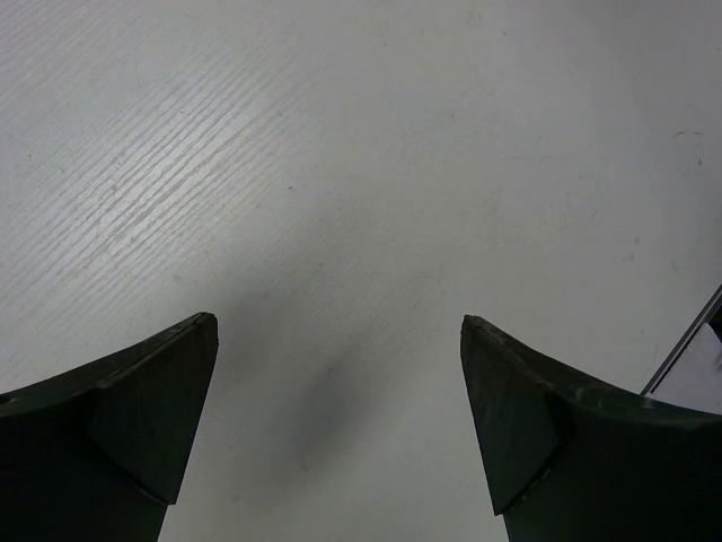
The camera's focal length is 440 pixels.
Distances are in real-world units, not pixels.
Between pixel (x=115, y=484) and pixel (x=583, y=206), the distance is 0.372 metres.
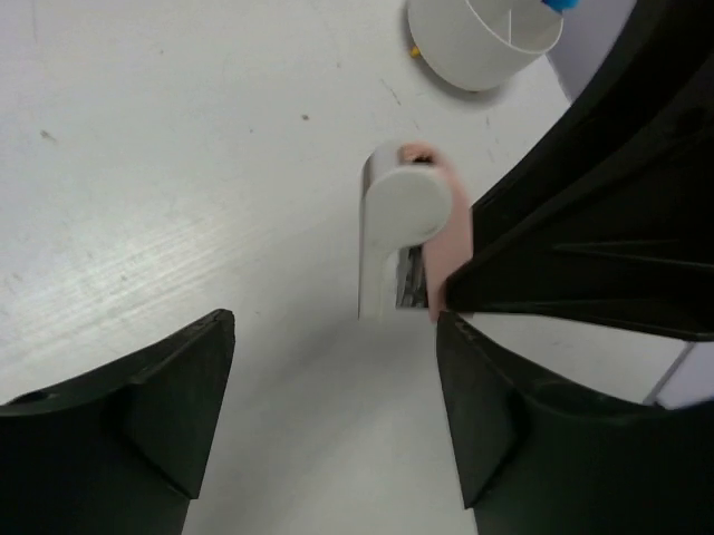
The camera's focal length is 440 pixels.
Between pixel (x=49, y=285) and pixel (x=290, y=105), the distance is 0.247 metres.
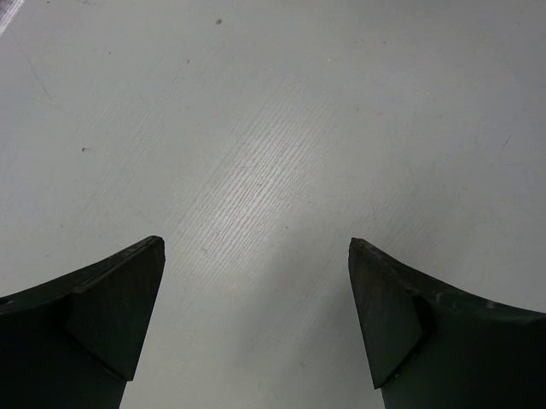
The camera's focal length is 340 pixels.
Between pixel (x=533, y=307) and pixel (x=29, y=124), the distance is 0.566 metres.
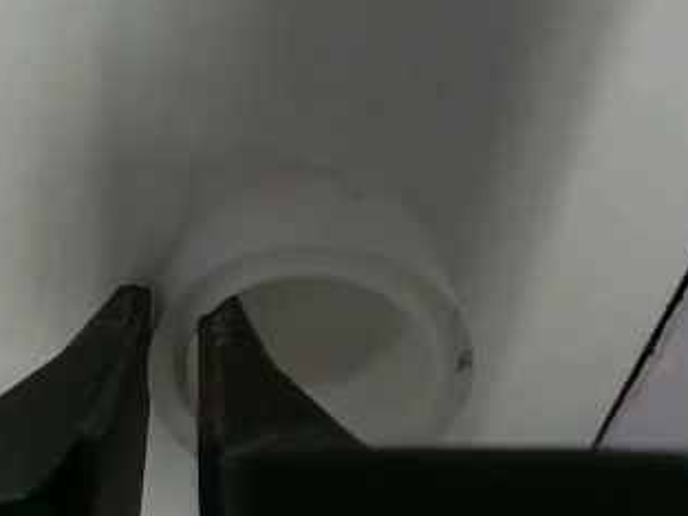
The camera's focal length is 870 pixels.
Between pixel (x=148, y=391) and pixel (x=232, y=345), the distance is 0.043 metres.
